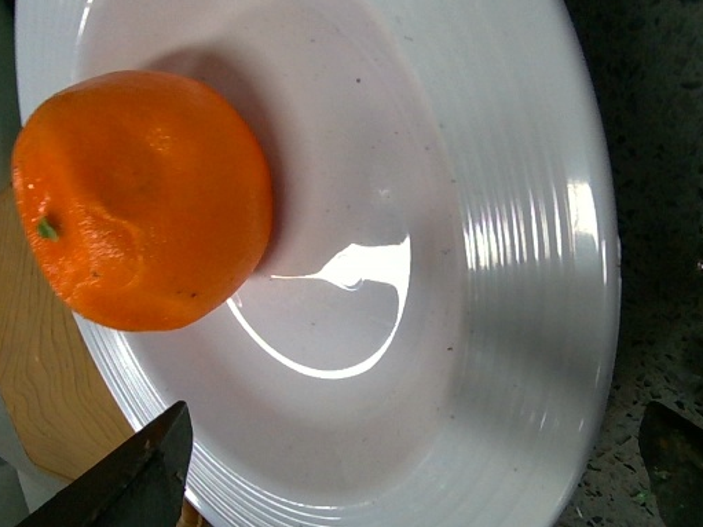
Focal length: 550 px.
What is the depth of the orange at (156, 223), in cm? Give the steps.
Physical span: about 6.9 cm
Endpoints: (92, 80), (200, 318)
Apparent span = sqrt((200 - 92)^2 + (318 - 80)^2) = 261 px
Distance from the camera = focal length * physical span / apparent span = 550 * 6.9 / 261 = 14.5 cm
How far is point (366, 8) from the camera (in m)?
0.099
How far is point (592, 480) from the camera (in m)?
0.134
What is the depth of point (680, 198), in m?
0.102
